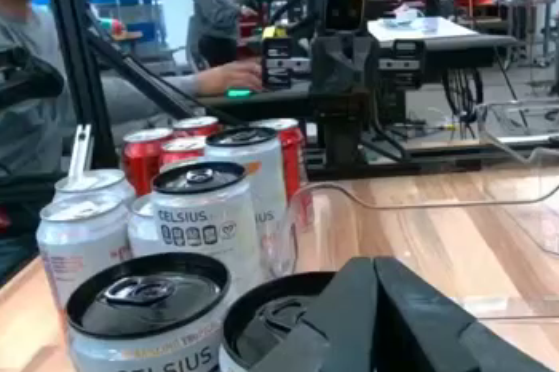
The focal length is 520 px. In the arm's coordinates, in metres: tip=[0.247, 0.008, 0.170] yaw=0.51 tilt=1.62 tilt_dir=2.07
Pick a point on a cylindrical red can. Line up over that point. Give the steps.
Cylindrical red can: pixel (182, 149)
Spot straight below the gripper: below the image
Error right in the image ≈ -0.148 m
Error up in the image ≈ 0.392 m
Image right, in the arm's axes = (cos(yaw), sin(yaw)) = (cos(0.51), sin(0.51)) = (0.873, 0.488)
Image up, in the arm's axes = (-sin(yaw), cos(yaw)) = (-0.488, 0.873)
Move = error right × image right + error up × image up = -0.148 × (0.873, 0.488) + 0.392 × (-0.488, 0.873) = (-0.321, 0.270) m
Goal = tip + move = (0.247, 0.008) + (-0.321, 0.270) = (-0.074, 0.278) m
Distance to move = √((-0.321)² + 0.270²) = 0.419 m
Lined up before the move (within 0.02 m)? 0.419 ≥ 0.02, so no
